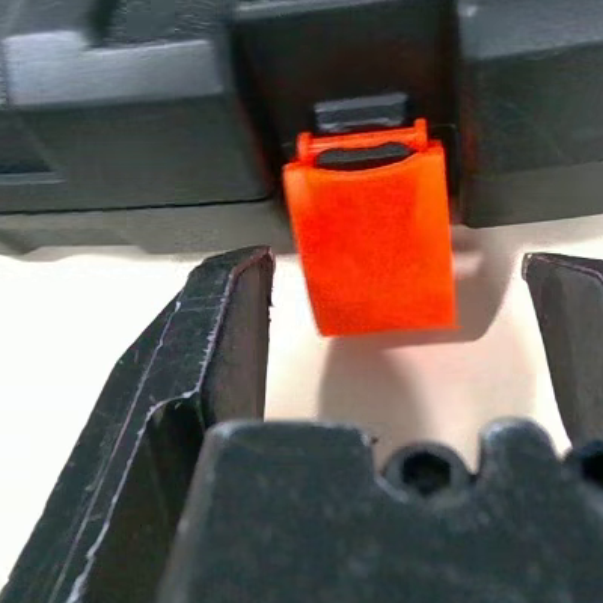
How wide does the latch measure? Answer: Close to 26 mm.
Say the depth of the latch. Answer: About 101 mm.
